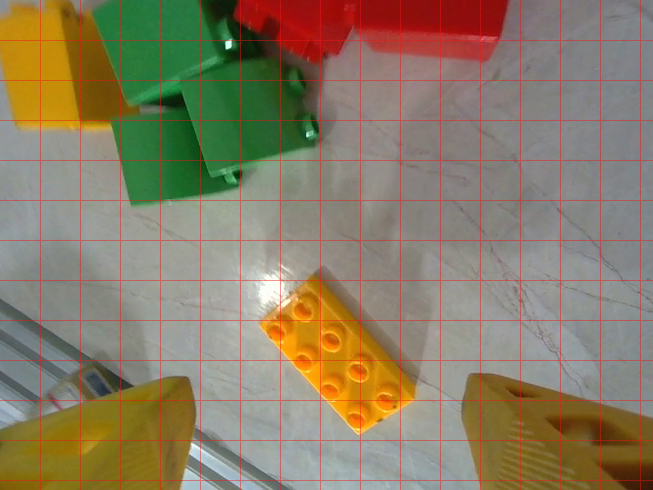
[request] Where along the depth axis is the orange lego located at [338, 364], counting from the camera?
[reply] 16.2 cm
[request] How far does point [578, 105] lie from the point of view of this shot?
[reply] 12.5 cm
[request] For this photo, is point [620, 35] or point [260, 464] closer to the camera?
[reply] point [620, 35]
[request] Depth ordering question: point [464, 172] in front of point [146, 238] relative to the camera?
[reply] yes
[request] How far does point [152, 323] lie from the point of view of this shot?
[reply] 19.8 cm
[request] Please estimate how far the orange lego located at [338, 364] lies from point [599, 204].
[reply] 10.9 cm
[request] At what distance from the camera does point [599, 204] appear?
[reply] 13.0 cm
